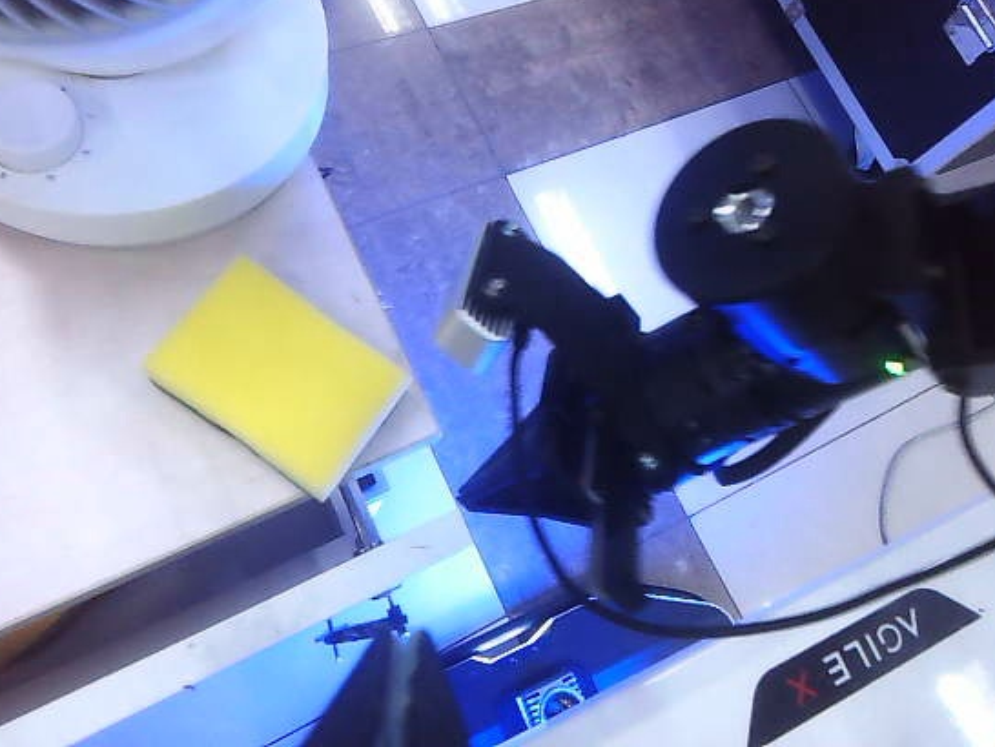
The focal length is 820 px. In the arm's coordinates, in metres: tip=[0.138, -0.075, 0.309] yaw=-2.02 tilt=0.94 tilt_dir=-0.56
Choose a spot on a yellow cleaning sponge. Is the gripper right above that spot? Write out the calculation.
Yellow cleaning sponge: at (256, 359)
Going straight down, the gripper lands at: (349, 677)
Error right in the picture ~ -0.054 m
Error up in the picture ~ 0.128 m
Picture right, in the arm's axes = (cos(yaw), sin(yaw)) = (cos(-2.02), sin(-2.02)) = (-0.434, -0.901)
Picture up, in the arm's axes = (-sin(yaw), cos(yaw)) = (0.901, -0.434)
Move = error right * picture right + error up * picture up = -0.054 * (-0.434, -0.901) + 0.128 * (0.901, -0.434) = (0.139, -0.007) m
New position = tip + move = (0.138, -0.075) + (0.139, -0.007) = (0.277, -0.082) m
Distance to move = sqrt(0.139**2 + (-0.007)**2) = 0.139 m
Lined up (within 0.02 m)? 0.139 >= 0.02, so no
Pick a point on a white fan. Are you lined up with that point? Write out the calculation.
White fan: at (110, 35)
Going straight down, the gripper lands at: (349, 677)
Error right in the picture ~ -0.098 m
Error up in the picture ~ 0.189 m
Picture right, in the arm's axes = (cos(yaw), sin(yaw)) = (cos(-2.02), sin(-2.02)) = (-0.434, -0.901)
Picture up, in the arm's axes = (-sin(yaw), cos(yaw)) = (0.901, -0.434)
Move = error right * picture right + error up * picture up = -0.098 * (-0.434, -0.901) + 0.189 * (0.901, -0.434) = (0.213, 0.006) m
New position = tip + move = (0.138, -0.075) + (0.213, 0.006) = (0.351, -0.069) m
Distance to move = sqrt(0.213**2 + 0.006**2) = 0.213 m
Lined up (within 0.02 m)? 0.213 >= 0.02, so no
